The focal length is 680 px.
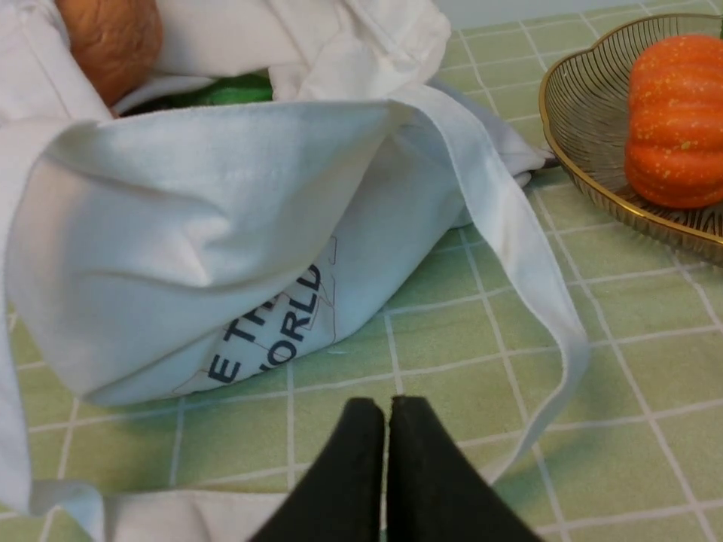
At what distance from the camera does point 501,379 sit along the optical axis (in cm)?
28.5

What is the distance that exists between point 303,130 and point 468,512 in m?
0.160

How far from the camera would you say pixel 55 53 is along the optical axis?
24.5 centimetres

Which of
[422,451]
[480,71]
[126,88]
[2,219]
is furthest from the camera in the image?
[480,71]

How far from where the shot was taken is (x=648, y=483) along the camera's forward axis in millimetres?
244

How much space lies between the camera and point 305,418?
282mm

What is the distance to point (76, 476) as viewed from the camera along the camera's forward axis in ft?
0.901

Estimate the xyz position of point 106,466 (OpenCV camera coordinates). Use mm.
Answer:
(-103, 79, 276)

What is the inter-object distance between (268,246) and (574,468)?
0.456 ft

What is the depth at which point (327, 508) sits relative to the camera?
0.080 m

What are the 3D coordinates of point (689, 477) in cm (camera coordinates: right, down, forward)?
(11.8, 7.5, 24.4)

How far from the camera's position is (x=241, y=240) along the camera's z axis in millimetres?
224

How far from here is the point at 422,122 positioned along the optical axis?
258mm

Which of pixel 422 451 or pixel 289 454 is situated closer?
pixel 422 451

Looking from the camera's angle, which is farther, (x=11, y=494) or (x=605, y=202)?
(x=605, y=202)

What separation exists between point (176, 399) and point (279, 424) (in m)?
0.049

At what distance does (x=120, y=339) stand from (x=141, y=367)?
0.017 m

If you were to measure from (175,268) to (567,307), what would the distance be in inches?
5.45

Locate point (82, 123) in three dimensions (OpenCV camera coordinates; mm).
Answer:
(-79, -42, 196)

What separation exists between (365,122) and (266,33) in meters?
0.148

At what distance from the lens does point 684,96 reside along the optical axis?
30.0cm

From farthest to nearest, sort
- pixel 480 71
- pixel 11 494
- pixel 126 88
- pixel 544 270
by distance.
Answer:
pixel 480 71
pixel 126 88
pixel 544 270
pixel 11 494

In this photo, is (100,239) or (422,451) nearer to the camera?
(422,451)
